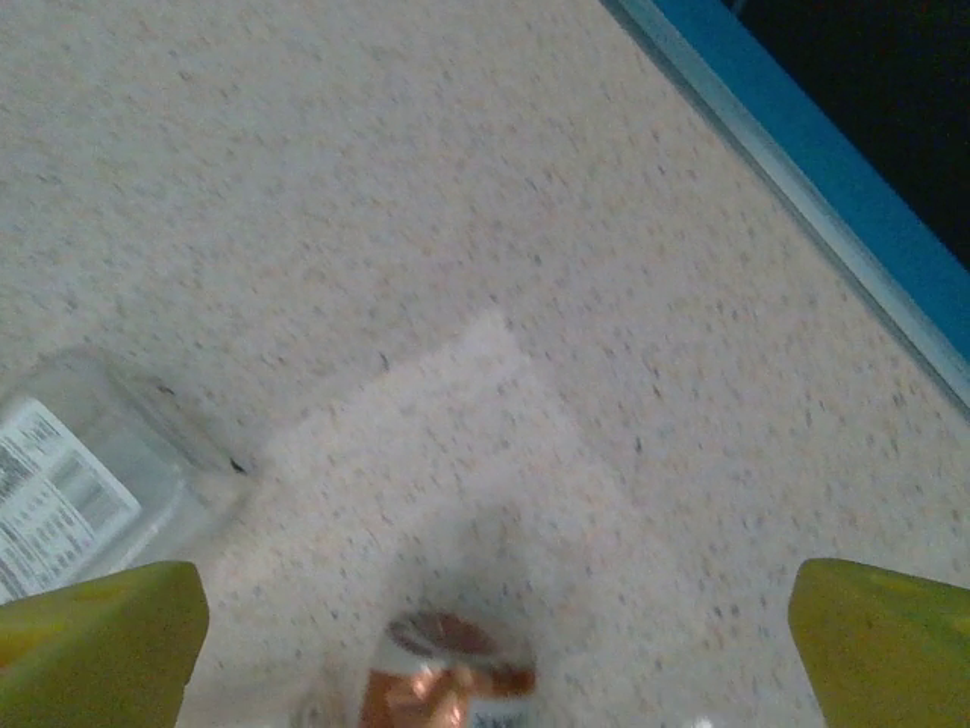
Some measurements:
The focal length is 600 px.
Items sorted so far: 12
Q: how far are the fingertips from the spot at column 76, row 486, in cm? 18.4
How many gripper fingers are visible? Two
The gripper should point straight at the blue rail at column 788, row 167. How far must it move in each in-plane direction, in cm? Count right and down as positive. +15.3, -3.1
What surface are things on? A pale speckled surface
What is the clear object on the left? It is a clear plastic container with a printed label.
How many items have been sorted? 12 items
